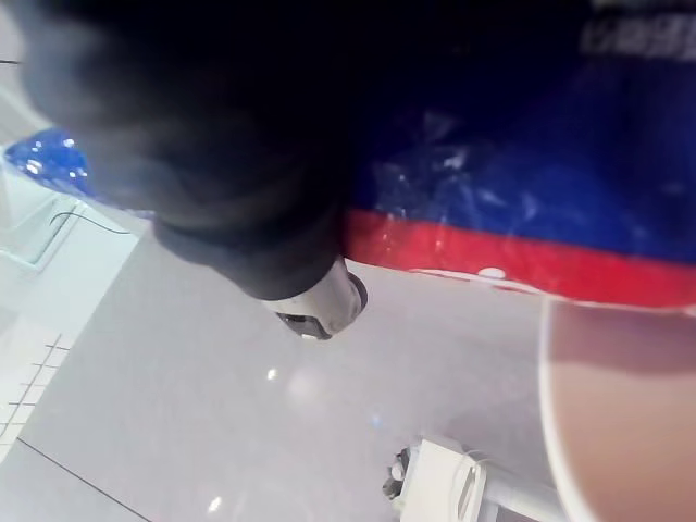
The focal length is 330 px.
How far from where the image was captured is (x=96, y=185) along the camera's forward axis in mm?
65

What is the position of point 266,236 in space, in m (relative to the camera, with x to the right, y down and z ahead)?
(-0.016, -0.008, 0.071)

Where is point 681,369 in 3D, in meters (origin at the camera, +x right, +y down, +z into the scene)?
(0.070, 0.020, 0.066)

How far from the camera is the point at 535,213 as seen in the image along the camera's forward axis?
6.3 centimetres

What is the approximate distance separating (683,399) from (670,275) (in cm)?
2.7

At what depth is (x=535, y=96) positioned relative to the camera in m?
0.061

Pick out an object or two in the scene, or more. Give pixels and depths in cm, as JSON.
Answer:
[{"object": "tube", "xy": [521, 207], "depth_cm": 6.4}]

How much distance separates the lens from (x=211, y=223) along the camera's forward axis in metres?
0.066

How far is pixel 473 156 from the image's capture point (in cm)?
6.3

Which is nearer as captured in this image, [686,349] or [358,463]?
[686,349]

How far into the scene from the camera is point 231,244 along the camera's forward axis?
0.071 m

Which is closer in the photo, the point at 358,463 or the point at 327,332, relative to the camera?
the point at 327,332

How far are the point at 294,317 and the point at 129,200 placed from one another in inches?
2.14

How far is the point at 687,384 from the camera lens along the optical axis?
0.213 feet

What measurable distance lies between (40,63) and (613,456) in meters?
0.121

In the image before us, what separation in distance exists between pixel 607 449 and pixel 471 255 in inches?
1.86

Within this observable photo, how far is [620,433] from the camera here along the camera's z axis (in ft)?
0.216

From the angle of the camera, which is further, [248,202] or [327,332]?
[327,332]
